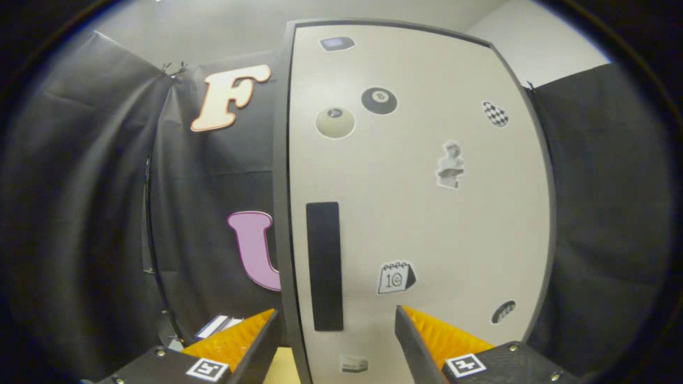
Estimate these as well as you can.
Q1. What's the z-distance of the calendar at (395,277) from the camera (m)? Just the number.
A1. 0.224

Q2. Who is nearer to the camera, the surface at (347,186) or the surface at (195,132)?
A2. surface at (347,186)

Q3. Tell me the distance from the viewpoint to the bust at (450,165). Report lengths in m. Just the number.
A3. 0.236

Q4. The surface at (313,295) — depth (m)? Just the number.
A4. 0.214

